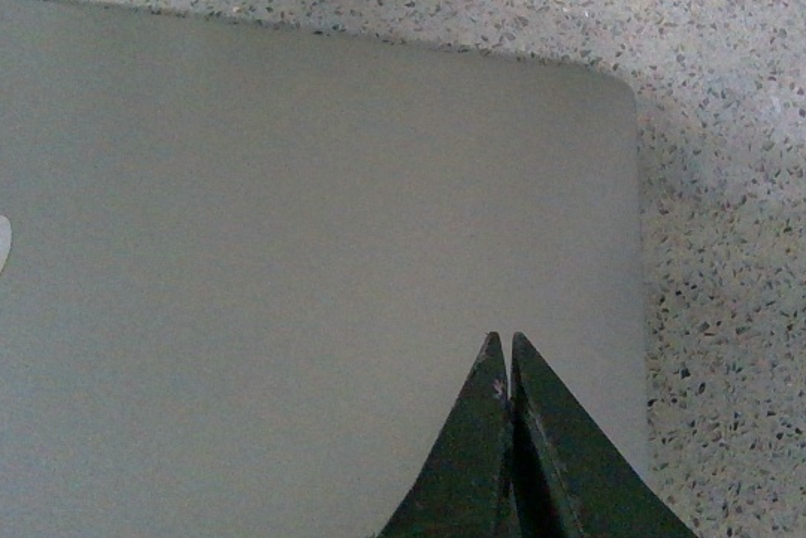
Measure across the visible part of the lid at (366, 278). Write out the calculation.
True span ≈ 19.3 cm
Opposite edges: (0, 278), (641, 278)
Span in the image = 641 - 0 = 641 px
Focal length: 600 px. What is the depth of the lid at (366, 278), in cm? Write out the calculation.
Distance = focal length * true span / span in the image = 600 * 19.3 / 641 = 18.1 cm
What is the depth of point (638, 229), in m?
0.180
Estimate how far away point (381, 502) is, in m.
0.157
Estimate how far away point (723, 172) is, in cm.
18.5
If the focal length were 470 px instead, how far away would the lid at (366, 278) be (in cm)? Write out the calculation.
Distance = focal length * true span / span in the image = 470 * 19.3 / 641 = 14.2 cm
